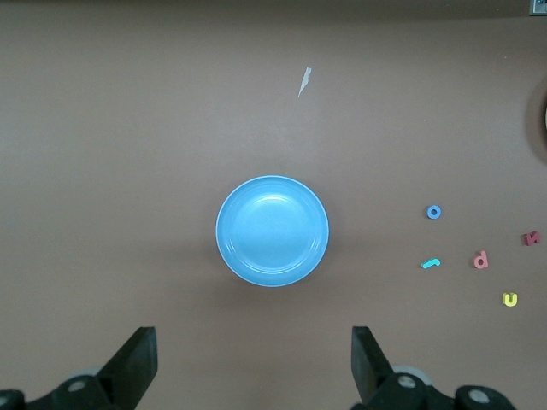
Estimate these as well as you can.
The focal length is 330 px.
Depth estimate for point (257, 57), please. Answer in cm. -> 57 cm
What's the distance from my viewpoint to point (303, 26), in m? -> 0.57 m
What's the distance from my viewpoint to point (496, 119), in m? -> 0.60 m
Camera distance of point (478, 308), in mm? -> 632 mm
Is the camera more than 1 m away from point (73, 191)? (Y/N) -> N
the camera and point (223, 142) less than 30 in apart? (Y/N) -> Y
